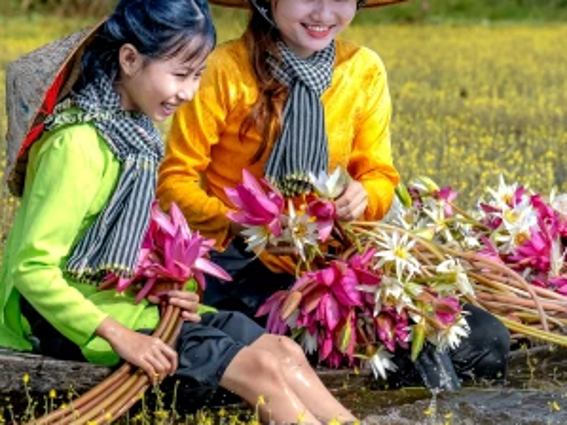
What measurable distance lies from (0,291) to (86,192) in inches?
28.1

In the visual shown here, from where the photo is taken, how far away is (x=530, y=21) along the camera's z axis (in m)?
55.3

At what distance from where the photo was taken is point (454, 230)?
14.3 meters

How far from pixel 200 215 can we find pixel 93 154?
1.54 meters

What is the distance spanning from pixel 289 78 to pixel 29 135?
1.57 m

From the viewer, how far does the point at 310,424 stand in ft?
38.3

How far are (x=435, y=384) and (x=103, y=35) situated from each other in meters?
1.96

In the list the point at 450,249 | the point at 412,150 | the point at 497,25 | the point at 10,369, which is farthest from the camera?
the point at 497,25

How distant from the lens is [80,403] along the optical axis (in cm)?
1136

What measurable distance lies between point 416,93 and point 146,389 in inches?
820

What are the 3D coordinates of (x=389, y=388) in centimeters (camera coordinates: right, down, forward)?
(33, 55, 1293)

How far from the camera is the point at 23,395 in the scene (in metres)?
11.5

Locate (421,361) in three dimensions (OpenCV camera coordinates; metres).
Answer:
(0.43, 0.46, 12.85)

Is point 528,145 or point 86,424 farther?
point 528,145

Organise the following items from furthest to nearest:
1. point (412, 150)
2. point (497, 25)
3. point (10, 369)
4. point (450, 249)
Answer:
point (497, 25), point (412, 150), point (450, 249), point (10, 369)

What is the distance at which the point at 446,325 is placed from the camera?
41.4ft

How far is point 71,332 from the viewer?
11300 millimetres

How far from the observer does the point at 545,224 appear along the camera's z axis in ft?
48.3

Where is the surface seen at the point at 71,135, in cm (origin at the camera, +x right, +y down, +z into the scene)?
(-57, -21, 1123)

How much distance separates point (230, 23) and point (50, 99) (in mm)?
34583

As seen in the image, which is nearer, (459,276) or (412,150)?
(459,276)

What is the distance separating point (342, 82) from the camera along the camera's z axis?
43.2 ft
